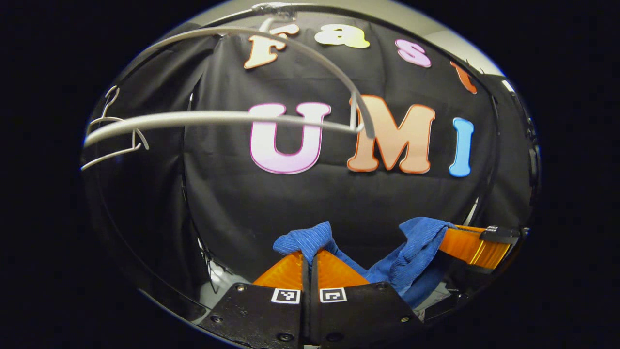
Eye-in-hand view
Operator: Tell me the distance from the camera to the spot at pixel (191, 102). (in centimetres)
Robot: 47.2
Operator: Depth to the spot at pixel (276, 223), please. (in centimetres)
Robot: 56.6
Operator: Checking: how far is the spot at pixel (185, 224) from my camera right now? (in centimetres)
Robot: 55.8
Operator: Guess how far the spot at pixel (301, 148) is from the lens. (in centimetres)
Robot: 52.0
